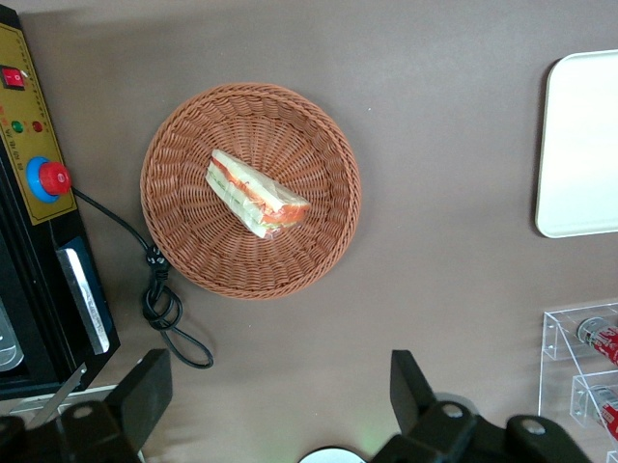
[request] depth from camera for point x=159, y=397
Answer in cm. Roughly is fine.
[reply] About 14 cm from the camera.
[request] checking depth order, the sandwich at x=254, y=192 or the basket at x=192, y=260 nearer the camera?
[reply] The nearer one is the sandwich.
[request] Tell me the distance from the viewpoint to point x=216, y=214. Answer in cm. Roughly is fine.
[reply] 55 cm or so.
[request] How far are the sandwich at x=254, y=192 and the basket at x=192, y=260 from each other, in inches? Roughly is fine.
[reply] Roughly 6 in in a straight line.
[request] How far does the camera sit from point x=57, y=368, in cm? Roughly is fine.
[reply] The depth is 45 cm.
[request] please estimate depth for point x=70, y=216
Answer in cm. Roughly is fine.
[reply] Approximately 52 cm.
